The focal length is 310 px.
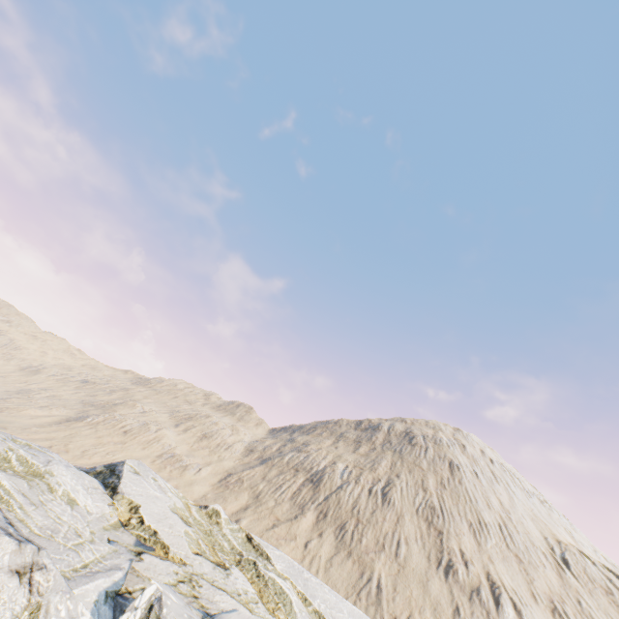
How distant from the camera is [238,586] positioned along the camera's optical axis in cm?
1350

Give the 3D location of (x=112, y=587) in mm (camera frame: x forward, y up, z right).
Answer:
(9906, -8900, -6300)

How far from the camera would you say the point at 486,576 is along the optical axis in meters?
44.0

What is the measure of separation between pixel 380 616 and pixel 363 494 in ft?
72.1

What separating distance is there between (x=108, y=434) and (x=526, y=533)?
83891 mm

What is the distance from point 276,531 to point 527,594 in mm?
36429

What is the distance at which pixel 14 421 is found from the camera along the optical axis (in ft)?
204

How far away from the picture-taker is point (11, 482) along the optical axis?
37.6 ft

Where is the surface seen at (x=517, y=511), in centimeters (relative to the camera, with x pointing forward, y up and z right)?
(6328, -4123, 4262)

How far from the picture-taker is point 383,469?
67375 millimetres

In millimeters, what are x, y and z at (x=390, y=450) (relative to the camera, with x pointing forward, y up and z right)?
(77188, -35096, 20141)

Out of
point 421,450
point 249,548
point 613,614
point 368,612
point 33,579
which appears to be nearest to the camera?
point 33,579

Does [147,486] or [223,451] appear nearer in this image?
[147,486]

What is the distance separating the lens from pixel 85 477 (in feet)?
49.6

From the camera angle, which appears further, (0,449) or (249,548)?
(249,548)

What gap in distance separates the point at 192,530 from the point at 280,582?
198 inches

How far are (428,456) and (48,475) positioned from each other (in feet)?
255

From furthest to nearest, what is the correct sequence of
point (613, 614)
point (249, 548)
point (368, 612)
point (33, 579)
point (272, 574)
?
point (613, 614)
point (368, 612)
point (249, 548)
point (272, 574)
point (33, 579)

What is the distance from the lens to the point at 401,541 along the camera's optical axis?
47906 mm

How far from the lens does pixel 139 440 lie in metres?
66.8

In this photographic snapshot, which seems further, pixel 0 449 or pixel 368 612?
pixel 368 612

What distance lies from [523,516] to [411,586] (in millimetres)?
37308

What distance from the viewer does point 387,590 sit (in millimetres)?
39469
